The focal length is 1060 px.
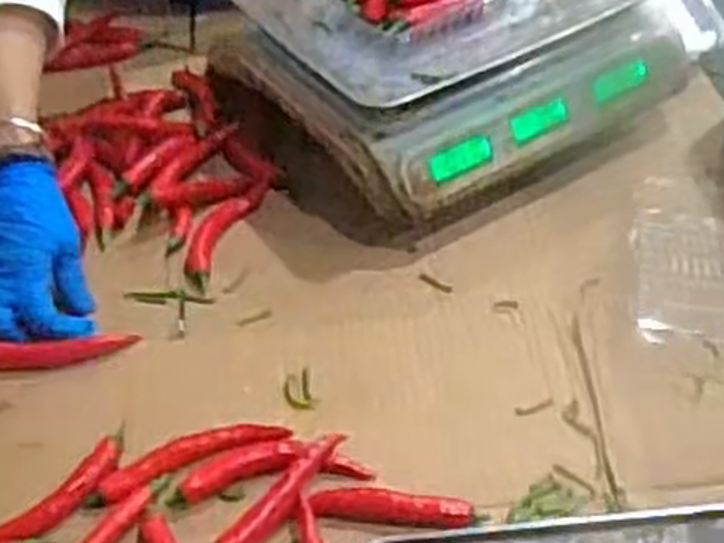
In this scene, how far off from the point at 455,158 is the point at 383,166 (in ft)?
0.212

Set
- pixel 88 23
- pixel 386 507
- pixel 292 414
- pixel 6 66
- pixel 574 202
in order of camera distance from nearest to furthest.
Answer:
pixel 386 507, pixel 292 414, pixel 6 66, pixel 574 202, pixel 88 23

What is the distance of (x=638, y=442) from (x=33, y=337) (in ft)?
1.373

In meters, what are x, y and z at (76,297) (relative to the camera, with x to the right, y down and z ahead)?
(-0.209, 0.018, 0.793)

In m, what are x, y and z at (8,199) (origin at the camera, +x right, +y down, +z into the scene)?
(-0.252, -0.052, 0.771)

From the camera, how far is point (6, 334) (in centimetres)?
75.0

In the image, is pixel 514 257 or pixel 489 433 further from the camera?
pixel 514 257

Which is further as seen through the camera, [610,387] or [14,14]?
[14,14]

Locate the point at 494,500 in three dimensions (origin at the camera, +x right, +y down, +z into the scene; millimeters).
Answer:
(83, 143, 672)

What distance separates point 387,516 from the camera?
2.128 ft

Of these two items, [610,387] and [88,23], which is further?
[88,23]

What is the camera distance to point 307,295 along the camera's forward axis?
2.653 ft

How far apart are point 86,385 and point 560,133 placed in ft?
1.388

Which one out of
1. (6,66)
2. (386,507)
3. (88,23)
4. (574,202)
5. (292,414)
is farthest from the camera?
(88,23)

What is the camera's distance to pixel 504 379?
74.1cm

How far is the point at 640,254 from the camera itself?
31.78 inches

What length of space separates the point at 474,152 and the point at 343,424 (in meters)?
0.252

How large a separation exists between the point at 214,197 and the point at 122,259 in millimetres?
92

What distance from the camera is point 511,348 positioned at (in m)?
0.762

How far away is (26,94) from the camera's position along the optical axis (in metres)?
0.801

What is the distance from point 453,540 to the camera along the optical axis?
1.733 feet

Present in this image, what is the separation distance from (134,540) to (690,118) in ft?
2.006

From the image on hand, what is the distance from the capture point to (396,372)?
2.450 ft
